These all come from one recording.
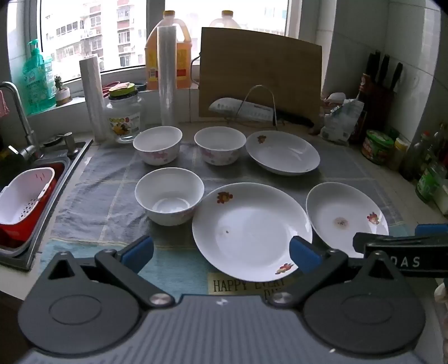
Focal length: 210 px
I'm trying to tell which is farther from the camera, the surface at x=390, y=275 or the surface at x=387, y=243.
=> surface at x=387, y=243
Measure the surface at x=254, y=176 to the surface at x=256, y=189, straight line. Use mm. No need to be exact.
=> 74
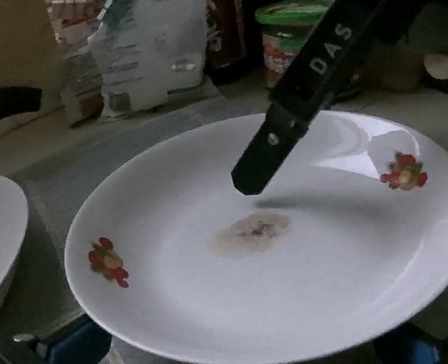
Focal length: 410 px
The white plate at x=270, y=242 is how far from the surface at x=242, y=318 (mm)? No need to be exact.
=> 43
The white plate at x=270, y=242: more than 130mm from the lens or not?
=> Yes.
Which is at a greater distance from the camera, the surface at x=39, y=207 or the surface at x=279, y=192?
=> surface at x=39, y=207
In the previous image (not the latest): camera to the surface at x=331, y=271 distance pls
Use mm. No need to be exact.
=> 72
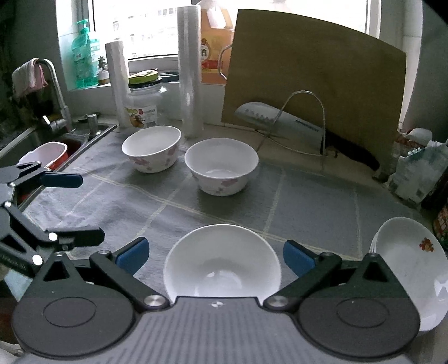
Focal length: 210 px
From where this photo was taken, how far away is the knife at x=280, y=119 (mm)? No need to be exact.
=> 350
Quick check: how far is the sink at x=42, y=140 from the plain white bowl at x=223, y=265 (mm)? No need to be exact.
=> 867
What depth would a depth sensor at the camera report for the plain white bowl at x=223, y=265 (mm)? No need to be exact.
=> 218
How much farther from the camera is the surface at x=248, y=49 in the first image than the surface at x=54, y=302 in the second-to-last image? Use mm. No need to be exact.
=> 267
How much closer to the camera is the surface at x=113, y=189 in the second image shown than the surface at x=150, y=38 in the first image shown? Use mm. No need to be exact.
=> 259
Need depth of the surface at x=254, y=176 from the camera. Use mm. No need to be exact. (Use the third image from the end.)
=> 431
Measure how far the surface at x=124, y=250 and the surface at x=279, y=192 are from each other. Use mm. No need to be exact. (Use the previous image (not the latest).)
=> 81
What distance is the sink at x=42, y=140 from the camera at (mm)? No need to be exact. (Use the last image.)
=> 608
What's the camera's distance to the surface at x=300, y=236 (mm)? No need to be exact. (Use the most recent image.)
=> 267
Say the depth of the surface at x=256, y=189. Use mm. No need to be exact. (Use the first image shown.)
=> 362
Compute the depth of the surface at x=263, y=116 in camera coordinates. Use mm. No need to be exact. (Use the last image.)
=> 361
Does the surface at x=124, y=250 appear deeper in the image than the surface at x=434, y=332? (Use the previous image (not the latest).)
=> Yes.
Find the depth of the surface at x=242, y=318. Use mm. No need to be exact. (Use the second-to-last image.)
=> 145
